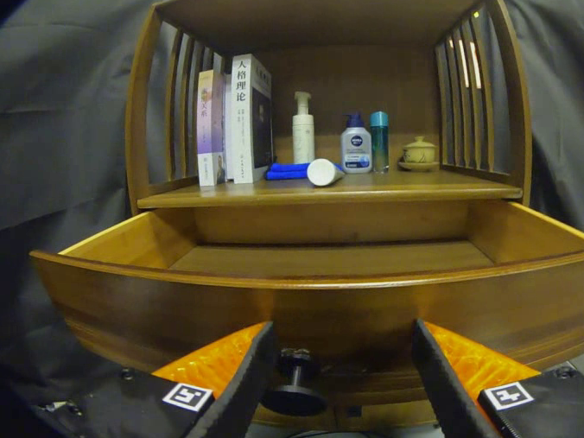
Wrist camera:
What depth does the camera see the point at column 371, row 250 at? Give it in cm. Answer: It's roughly 42.5 cm from the lens.
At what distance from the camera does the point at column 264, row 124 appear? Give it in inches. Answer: Maybe 21.6 in.
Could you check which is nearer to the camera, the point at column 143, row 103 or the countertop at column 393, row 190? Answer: The countertop at column 393, row 190 sits closer.
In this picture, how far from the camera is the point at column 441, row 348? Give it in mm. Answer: Somewhere near 98 mm.
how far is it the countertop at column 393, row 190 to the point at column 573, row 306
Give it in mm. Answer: 238 mm
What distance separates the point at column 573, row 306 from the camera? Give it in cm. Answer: Around 10.8 cm.
